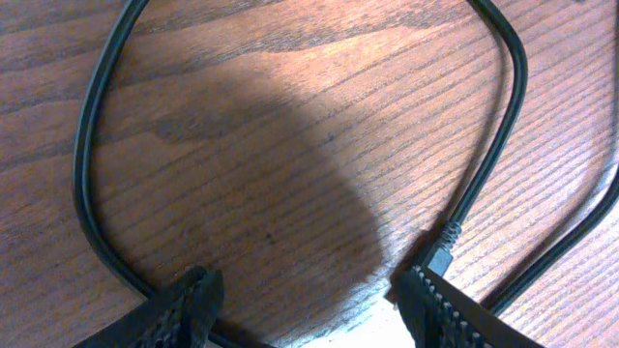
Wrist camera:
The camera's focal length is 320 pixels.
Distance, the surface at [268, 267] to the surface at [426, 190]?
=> 62 millimeters
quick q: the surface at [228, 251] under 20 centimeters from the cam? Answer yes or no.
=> yes
